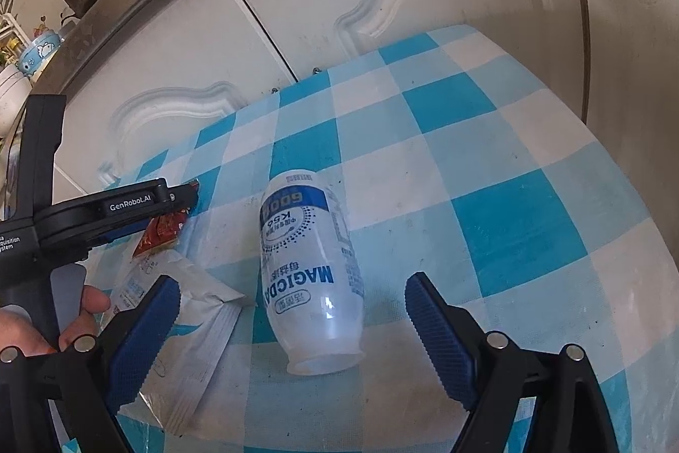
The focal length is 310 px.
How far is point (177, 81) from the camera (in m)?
0.328
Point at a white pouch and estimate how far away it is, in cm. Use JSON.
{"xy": [183, 368], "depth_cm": 13.5}
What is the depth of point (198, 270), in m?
0.181
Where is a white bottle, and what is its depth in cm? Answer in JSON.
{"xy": [308, 264], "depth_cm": 11.4}
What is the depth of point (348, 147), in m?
0.211
